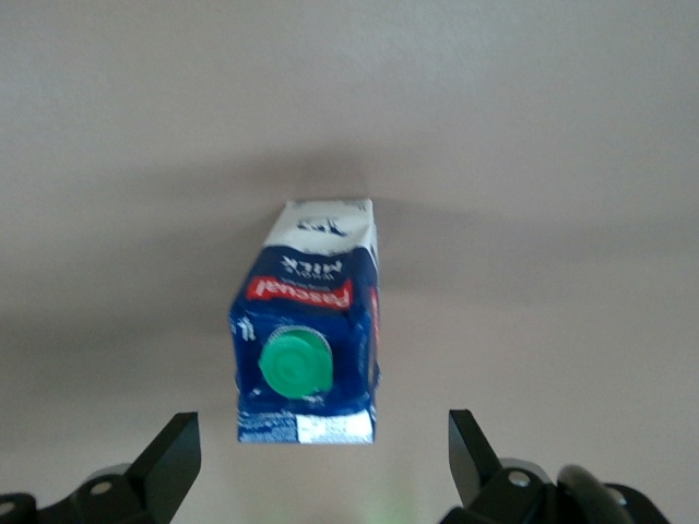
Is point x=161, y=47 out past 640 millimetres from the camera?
No.
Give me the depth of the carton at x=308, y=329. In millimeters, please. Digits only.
202
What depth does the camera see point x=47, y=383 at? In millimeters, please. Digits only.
448
